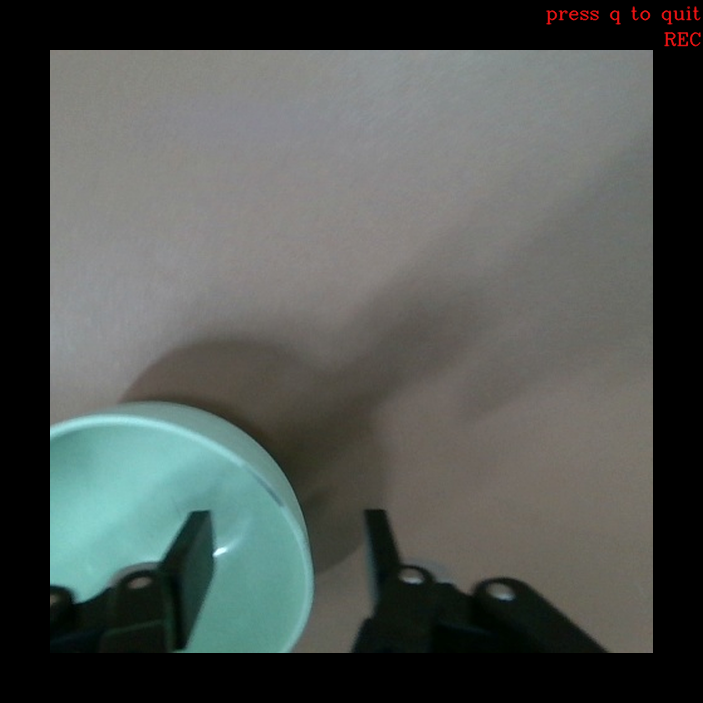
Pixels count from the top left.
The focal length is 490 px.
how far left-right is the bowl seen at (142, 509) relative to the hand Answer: 70 mm left
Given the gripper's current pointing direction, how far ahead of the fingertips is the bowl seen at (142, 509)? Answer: approx. 57 mm
